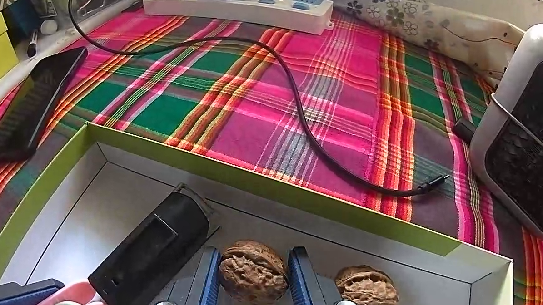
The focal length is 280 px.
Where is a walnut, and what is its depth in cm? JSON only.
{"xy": [252, 273], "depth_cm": 10.2}
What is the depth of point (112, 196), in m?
0.149
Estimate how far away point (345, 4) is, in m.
0.309
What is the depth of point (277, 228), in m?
0.138
